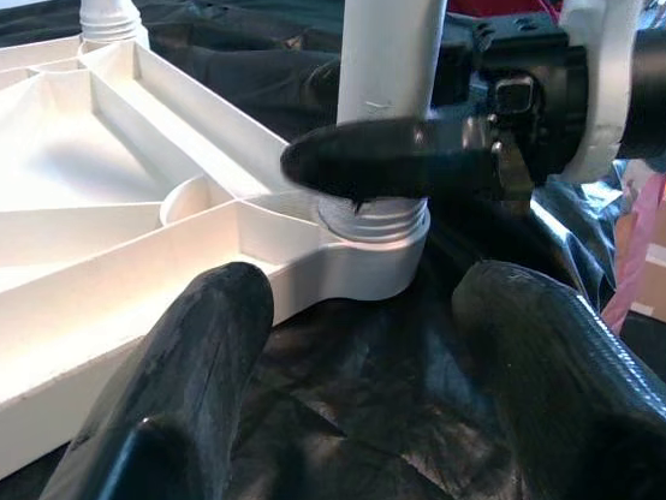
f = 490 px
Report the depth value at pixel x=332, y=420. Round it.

around 17 cm

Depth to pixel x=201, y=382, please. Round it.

around 6 cm

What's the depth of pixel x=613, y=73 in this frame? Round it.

around 15 cm

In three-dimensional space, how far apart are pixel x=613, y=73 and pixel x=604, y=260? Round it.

around 11 cm

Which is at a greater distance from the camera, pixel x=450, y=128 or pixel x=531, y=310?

pixel x=450, y=128

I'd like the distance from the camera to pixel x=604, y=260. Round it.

around 22 cm

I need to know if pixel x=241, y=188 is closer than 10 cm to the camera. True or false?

false

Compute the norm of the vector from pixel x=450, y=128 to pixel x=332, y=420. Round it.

around 10 cm

